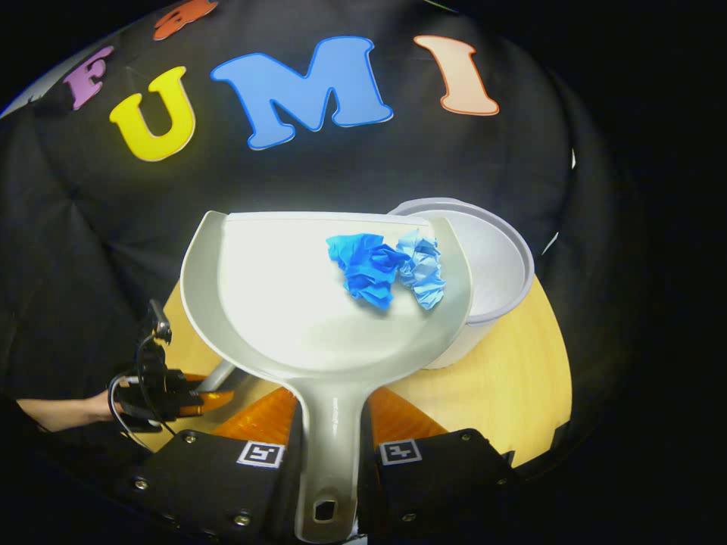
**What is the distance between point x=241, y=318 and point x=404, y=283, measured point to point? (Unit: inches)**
Best guess: 4.6in.

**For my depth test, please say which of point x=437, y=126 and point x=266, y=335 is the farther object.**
Point x=437, y=126 is more distant.

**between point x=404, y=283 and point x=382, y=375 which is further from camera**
Point x=404, y=283, by depth.

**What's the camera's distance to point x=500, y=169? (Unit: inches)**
Roughly 20.0in.

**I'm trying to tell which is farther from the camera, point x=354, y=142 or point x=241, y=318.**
I think point x=354, y=142.

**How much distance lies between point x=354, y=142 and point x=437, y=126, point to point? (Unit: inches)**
I get 7.7in.

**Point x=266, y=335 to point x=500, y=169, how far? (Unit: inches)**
About 26.2in apart.

